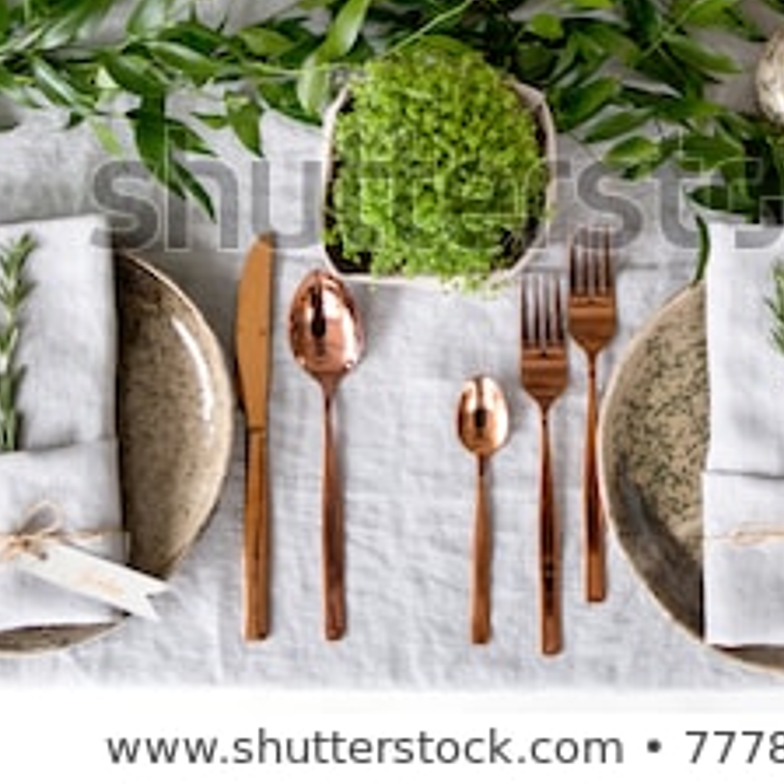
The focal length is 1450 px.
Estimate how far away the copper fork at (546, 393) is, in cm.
92.6
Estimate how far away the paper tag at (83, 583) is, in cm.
88.3
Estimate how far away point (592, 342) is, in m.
0.93
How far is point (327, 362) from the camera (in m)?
0.93
